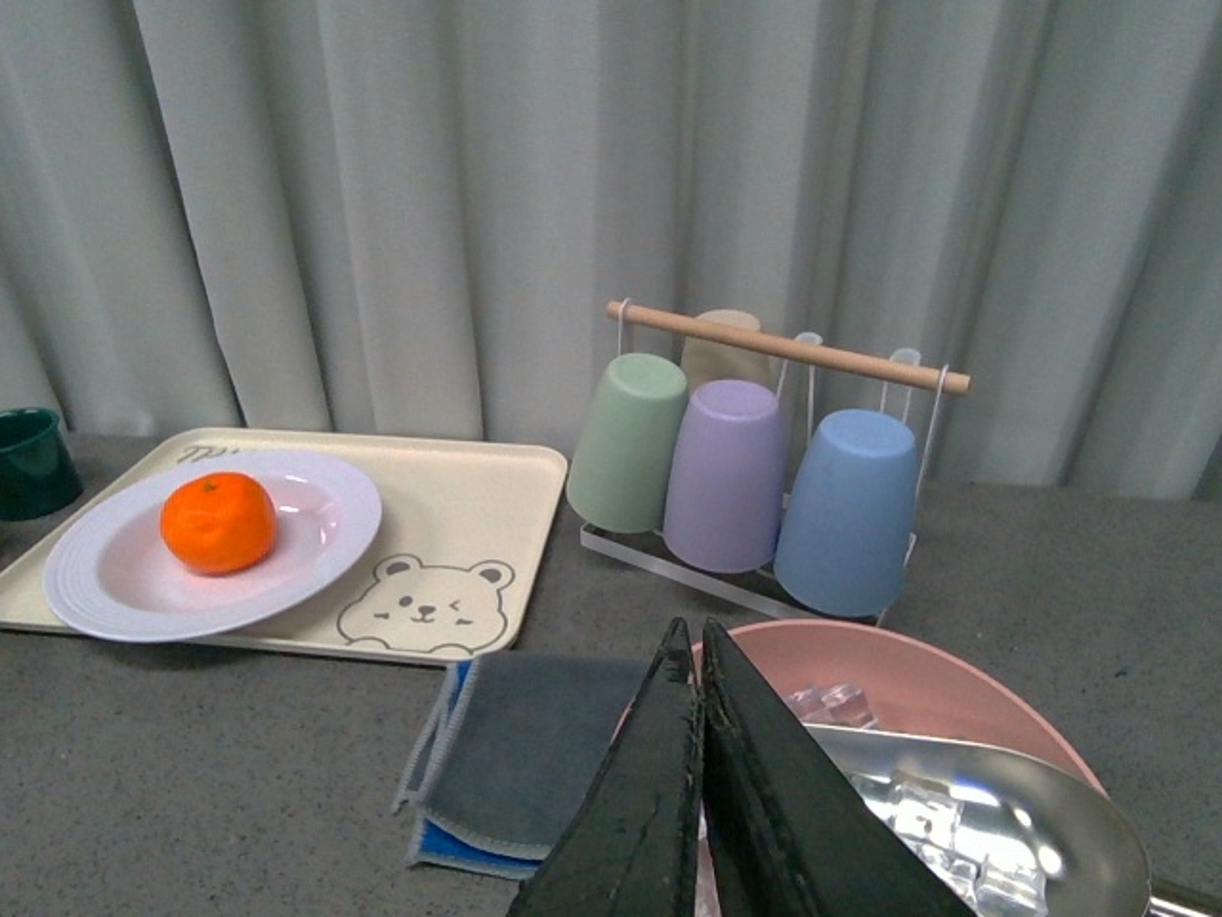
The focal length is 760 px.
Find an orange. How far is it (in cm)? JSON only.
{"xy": [220, 522], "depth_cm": 53.5}
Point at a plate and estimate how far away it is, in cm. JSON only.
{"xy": [96, 575], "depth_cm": 52.0}
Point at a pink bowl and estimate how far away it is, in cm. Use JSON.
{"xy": [993, 709], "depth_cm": 34.3}
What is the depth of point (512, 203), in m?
0.607
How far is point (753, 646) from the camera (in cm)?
37.8
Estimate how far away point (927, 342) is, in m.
0.631
